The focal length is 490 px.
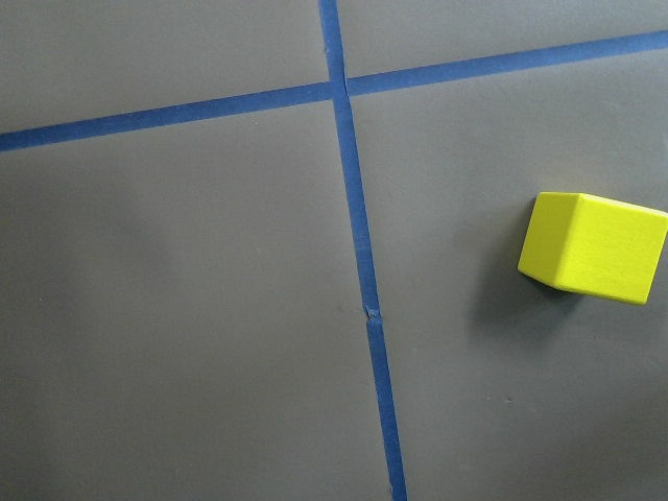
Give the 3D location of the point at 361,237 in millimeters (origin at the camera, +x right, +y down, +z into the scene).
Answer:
(16, -9, 287)

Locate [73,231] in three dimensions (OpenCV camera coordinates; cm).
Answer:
(-15.2, -1.3, 28.3)

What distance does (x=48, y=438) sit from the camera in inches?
11.87

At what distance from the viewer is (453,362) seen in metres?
0.300

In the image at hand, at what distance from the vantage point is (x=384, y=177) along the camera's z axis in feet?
0.926

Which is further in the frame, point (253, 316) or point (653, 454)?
point (653, 454)

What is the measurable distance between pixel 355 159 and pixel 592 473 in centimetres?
25.4

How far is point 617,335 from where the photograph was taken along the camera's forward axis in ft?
0.984

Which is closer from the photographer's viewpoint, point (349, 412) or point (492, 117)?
point (492, 117)

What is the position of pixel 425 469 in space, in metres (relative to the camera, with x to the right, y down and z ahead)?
(0.058, 0.138, 0.311)

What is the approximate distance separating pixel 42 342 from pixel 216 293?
110 mm

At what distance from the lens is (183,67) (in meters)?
0.270

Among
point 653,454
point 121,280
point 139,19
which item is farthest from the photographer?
point 653,454

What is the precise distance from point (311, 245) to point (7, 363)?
198 mm

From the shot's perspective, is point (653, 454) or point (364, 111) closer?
point (364, 111)

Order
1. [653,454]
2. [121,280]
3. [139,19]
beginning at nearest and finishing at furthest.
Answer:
[139,19]
[121,280]
[653,454]

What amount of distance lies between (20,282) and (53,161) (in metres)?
0.075

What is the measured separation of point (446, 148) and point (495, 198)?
1.64 inches

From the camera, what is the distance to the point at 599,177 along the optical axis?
0.285 metres

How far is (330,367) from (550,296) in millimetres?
141

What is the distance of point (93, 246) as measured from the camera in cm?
28.4

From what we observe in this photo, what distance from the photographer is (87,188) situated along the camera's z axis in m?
0.279

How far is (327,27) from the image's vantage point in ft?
0.882
